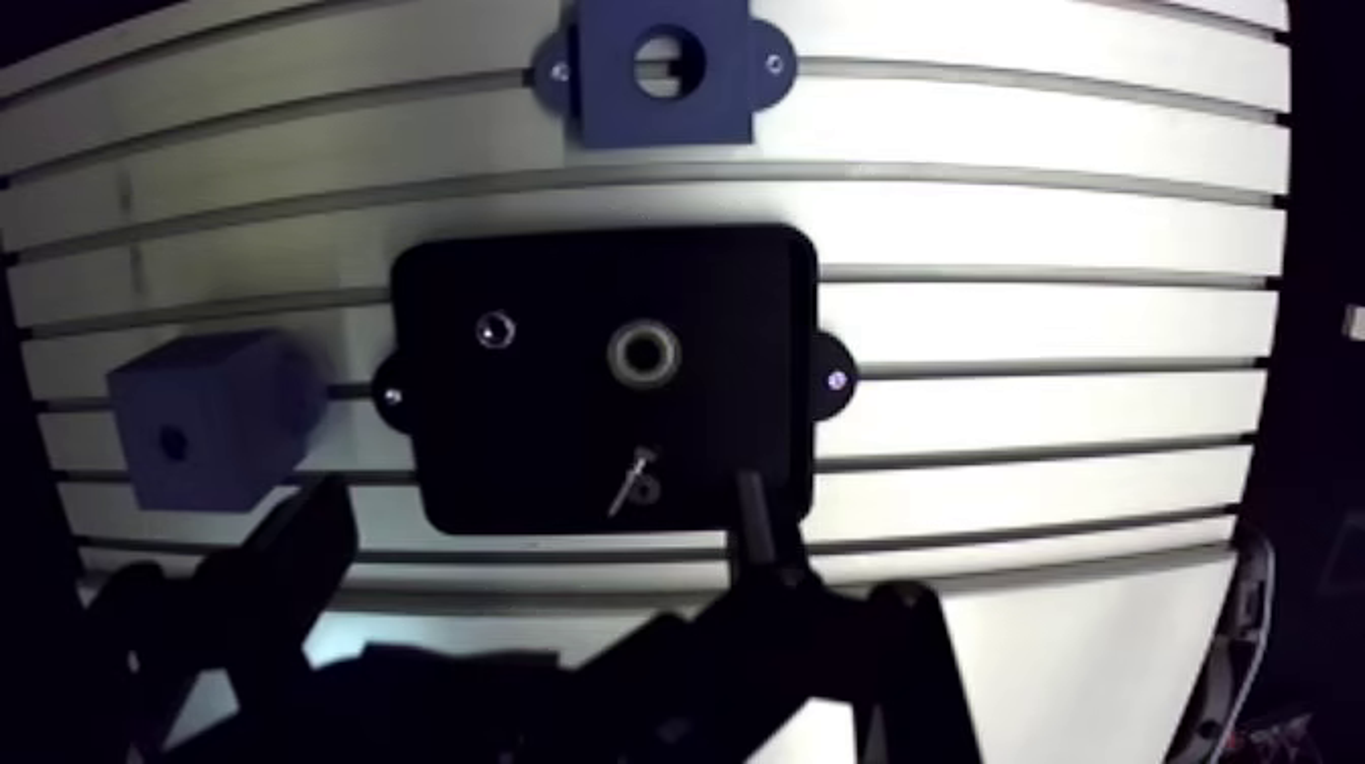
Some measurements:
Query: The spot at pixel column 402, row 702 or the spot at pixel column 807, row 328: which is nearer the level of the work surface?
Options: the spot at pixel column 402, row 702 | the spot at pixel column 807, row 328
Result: the spot at pixel column 807, row 328
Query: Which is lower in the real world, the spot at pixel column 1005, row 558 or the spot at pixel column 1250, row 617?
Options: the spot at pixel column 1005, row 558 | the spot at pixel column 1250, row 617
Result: the spot at pixel column 1005, row 558
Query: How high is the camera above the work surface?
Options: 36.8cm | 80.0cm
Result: 36.8cm
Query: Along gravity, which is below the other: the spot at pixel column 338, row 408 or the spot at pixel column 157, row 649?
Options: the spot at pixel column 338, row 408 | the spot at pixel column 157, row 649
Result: the spot at pixel column 338, row 408
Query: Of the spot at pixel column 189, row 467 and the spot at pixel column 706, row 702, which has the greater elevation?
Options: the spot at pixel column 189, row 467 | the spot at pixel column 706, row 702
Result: the spot at pixel column 706, row 702
